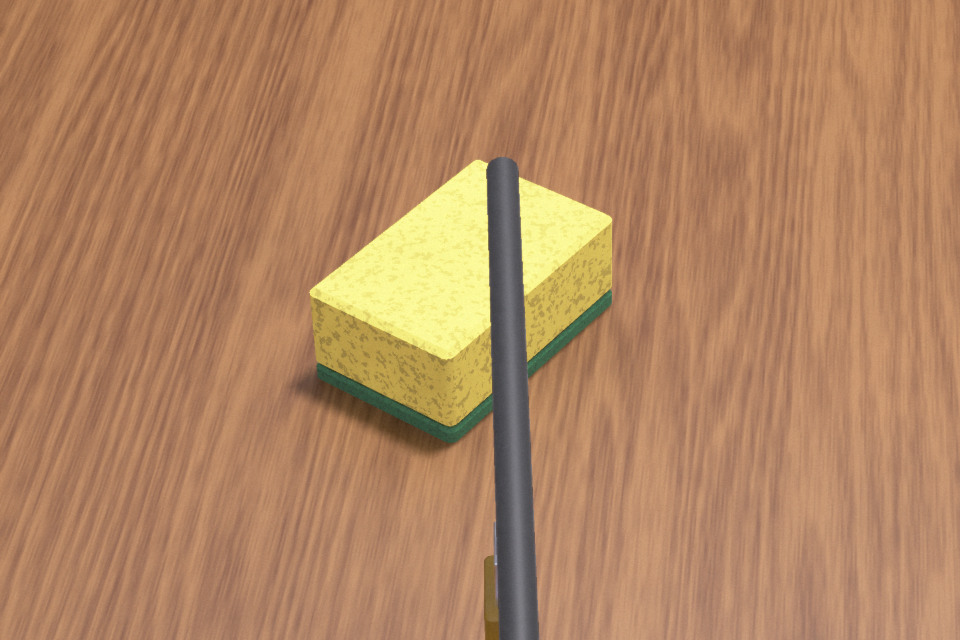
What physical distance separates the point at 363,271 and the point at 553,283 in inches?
2.33

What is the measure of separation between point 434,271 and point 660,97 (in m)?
0.168

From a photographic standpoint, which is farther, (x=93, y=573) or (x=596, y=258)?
(x=596, y=258)

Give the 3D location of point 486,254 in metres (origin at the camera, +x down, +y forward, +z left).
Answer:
(-0.020, 0.812, -0.002)

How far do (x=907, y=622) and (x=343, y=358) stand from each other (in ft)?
0.635

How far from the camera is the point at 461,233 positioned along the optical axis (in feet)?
2.692

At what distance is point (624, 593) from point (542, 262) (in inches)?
4.56

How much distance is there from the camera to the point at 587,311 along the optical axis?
837mm

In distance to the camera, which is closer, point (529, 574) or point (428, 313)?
point (529, 574)

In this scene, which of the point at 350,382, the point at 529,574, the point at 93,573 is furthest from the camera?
the point at 350,382

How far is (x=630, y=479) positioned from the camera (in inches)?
30.88

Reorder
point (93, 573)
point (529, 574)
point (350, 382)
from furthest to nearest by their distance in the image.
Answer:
point (350, 382), point (93, 573), point (529, 574)

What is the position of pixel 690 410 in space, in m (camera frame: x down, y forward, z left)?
(0.028, 0.808, -0.065)

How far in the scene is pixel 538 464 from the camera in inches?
31.13

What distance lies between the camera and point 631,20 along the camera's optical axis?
97.9 centimetres

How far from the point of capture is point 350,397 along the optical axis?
818mm

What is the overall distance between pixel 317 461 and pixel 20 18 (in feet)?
0.931

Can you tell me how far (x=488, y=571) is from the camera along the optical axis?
517 millimetres

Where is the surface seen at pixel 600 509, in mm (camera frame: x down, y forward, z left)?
(56, 775, -36)

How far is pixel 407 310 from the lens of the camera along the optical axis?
2.598 feet

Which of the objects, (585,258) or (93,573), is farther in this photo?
(585,258)

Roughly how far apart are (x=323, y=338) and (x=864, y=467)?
0.171 metres

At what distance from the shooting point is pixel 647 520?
77.0 cm
